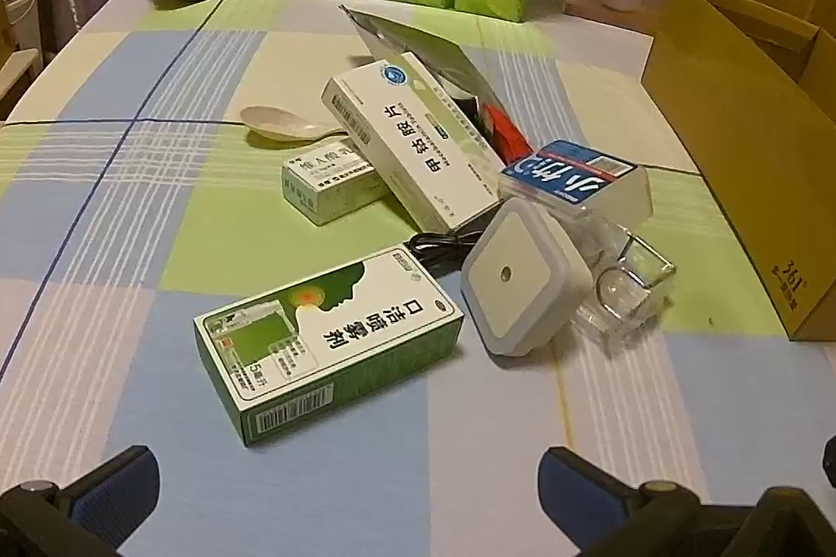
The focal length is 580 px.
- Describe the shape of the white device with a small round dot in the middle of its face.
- It is a square with rounded corners.
- length the green medicine box at (329, 346) please
Give it in centimetres. Return JSON.
- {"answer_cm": 11.5}
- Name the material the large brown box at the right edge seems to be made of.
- Cardboard
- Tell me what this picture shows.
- Several medicine boxes, a spoon, a white device and some packaging lie on a checked cloth, with a gripper's fingers visible at the bottom.
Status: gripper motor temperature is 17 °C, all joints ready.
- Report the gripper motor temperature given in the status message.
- The gripper motor temperature is 17 °C.
